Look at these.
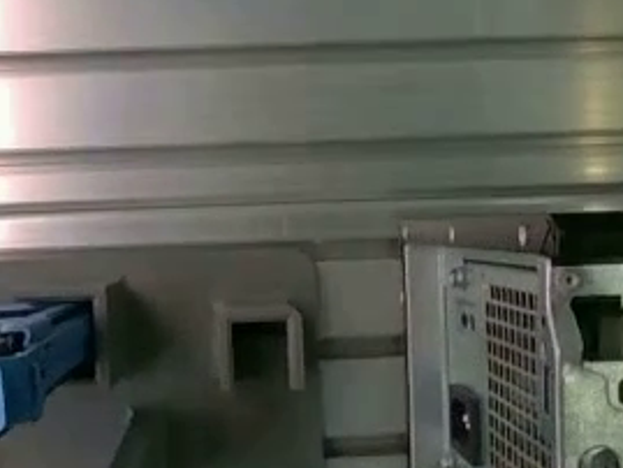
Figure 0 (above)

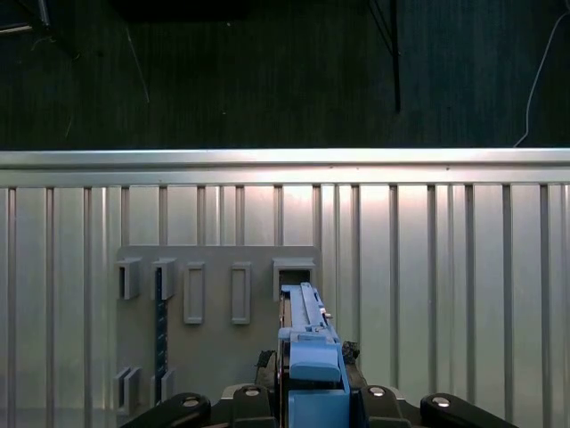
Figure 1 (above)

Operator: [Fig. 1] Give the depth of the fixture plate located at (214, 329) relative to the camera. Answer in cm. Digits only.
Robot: 35.1
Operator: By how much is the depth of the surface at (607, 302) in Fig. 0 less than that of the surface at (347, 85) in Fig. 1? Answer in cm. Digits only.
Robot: 96.8
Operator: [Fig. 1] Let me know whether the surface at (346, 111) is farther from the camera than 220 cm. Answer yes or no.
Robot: no
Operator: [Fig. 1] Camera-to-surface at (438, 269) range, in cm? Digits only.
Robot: 36.3
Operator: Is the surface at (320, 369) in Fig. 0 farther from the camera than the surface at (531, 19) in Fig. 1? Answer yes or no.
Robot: no
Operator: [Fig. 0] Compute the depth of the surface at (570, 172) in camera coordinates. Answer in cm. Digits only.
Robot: 38.4
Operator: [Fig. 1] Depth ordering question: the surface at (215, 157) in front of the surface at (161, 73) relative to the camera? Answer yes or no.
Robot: yes
